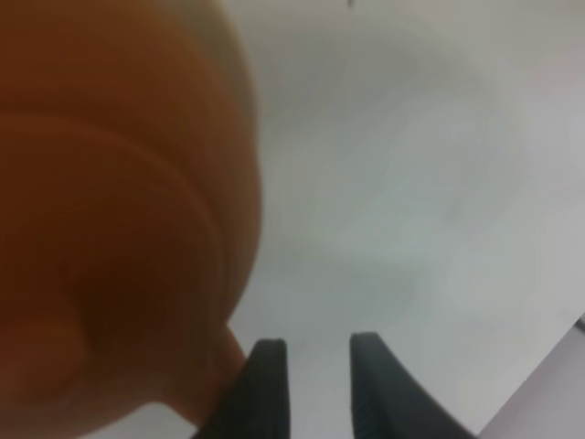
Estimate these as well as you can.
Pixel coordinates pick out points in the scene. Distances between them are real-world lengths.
How distant is the spot at (396,397) from the spot at (536,129)?

about 15.7 cm

How distant is the spot at (345,390) from the spot at (480,409)?

about 11.0 cm

How distant is the spot at (430,55) from the spot at (310,227)?

about 6.4 cm

I need to know if the spot at (536,129) is closer than 30 cm to the camera.

yes

Which of the spot at (345,390) and the spot at (396,397) is at the greater distance from the camera?

the spot at (345,390)

I need to know if the spot at (480,409) is closer than 20 cm to the camera.

no

Tell which is farther away: the spot at (430,55) or the spot at (471,236).

the spot at (471,236)

